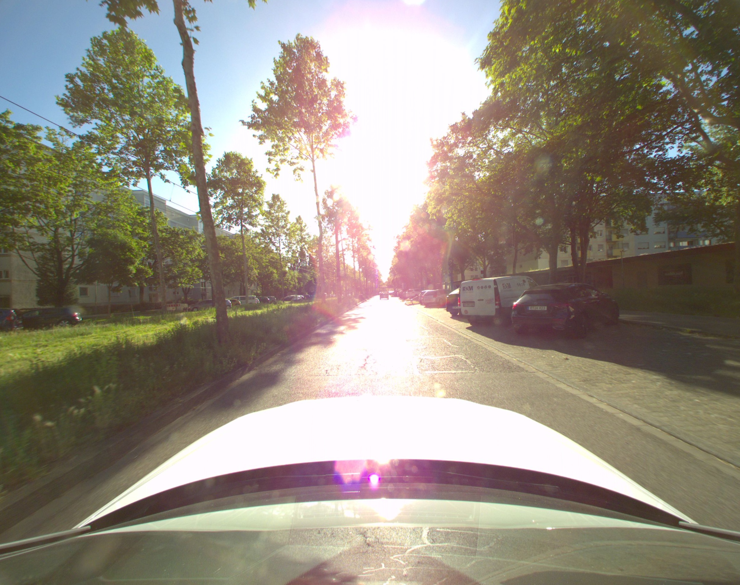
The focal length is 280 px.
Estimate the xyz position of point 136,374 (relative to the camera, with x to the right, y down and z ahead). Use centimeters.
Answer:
(-365, 126, 424)

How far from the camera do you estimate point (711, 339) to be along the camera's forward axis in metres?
6.20

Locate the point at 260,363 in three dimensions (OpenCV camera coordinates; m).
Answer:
(-2.47, 1.54, 5.98)

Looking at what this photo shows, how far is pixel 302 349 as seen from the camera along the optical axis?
7532 mm

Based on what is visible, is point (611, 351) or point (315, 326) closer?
point (611, 351)

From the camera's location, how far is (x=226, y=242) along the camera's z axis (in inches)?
1949

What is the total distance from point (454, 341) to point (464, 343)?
1.15ft

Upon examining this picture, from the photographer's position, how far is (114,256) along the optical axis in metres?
23.9

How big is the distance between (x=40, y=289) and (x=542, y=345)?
47456 mm

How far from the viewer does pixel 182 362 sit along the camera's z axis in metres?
5.03

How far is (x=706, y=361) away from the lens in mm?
4842

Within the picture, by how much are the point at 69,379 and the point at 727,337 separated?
12461 mm

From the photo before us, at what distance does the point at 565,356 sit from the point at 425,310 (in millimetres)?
15426

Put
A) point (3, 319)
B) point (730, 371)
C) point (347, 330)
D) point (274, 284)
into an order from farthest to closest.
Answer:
1. point (274, 284)
2. point (3, 319)
3. point (347, 330)
4. point (730, 371)

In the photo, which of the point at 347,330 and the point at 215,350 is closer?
the point at 215,350

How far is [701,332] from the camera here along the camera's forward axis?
22.1 feet

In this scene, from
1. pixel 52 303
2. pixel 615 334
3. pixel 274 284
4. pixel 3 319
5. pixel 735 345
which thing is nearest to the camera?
pixel 735 345

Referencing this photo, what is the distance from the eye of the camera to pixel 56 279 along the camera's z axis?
30999mm

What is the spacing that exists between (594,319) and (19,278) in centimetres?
5127

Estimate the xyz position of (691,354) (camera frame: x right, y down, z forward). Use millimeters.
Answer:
(6022, 1200, 5273)

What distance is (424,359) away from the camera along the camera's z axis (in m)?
6.12

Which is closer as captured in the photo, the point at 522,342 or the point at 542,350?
the point at 542,350

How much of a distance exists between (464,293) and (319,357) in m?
6.96
